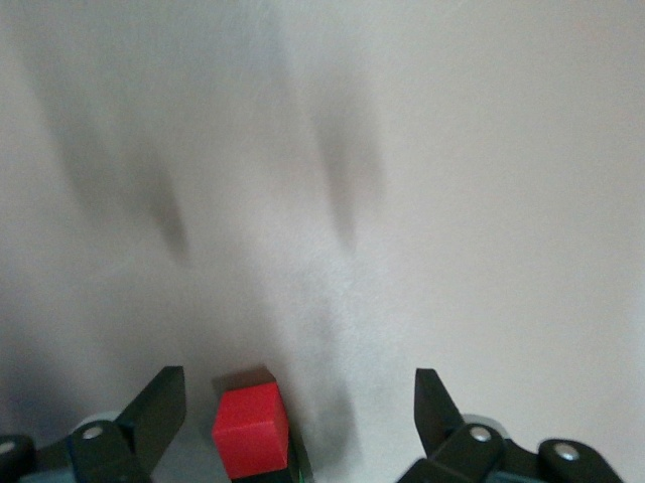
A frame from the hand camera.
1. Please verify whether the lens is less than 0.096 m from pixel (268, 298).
no
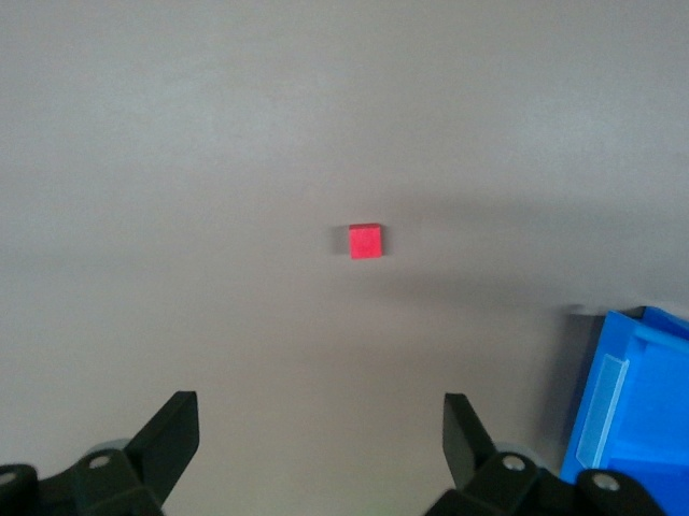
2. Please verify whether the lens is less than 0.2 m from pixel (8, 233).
no
